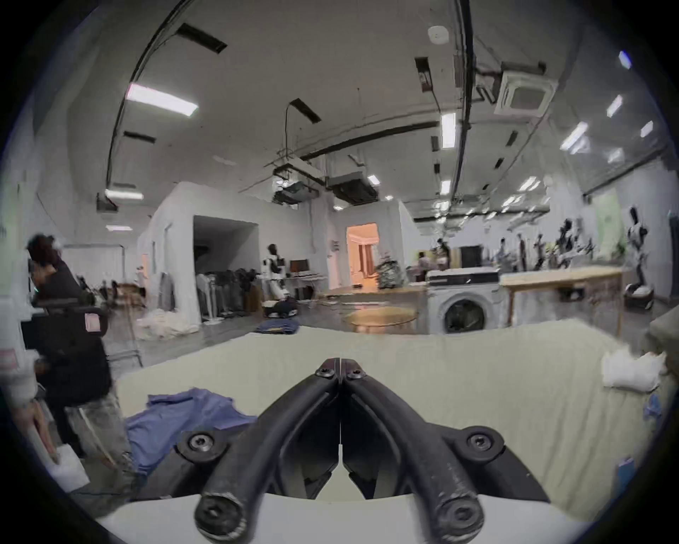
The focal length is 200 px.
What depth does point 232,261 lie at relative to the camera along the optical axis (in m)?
5.71

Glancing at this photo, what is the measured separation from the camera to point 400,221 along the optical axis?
249.71 inches

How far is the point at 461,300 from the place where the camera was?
1337mm

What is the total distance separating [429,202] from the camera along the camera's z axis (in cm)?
863.1

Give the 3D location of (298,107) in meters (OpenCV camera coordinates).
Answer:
(-1.100, -4.397, 4.134)

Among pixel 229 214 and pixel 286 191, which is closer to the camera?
pixel 229 214

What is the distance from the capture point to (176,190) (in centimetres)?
322.1

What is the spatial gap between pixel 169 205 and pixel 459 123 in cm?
664.6

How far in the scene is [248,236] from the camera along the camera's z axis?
5.35 m

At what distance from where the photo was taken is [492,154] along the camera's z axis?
575.7cm

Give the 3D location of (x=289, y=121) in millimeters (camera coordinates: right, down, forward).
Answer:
(-1467, -4410, 4719)

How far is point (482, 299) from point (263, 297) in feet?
16.46

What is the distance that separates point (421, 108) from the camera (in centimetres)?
410.7

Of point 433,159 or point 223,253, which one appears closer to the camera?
point 223,253

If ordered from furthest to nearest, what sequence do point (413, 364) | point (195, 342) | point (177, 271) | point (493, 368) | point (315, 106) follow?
point (315, 106)
point (177, 271)
point (195, 342)
point (413, 364)
point (493, 368)

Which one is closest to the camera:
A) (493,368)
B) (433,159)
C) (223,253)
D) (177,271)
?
(493,368)

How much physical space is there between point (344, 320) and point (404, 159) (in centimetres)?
772.5

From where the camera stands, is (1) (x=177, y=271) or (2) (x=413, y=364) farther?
(1) (x=177, y=271)

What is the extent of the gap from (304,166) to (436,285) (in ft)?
13.87

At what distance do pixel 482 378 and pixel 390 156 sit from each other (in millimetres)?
8325

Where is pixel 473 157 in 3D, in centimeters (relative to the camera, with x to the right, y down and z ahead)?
(558.3, -477.8, 631.1)

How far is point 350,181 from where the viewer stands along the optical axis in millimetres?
5369

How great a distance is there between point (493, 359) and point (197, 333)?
4198mm
